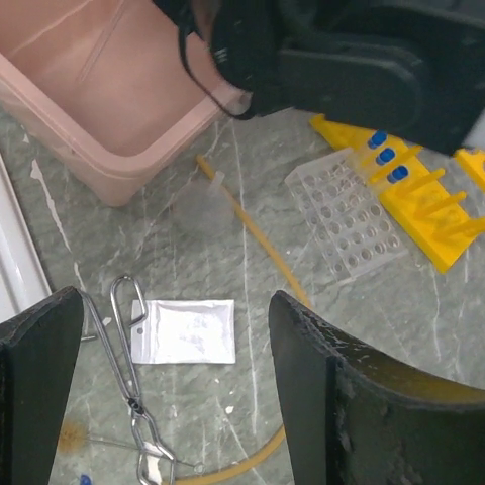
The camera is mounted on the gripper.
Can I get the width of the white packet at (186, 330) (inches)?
about 2.3in
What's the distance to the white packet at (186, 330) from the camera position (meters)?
about 0.412m
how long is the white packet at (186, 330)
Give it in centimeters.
about 9.6cm
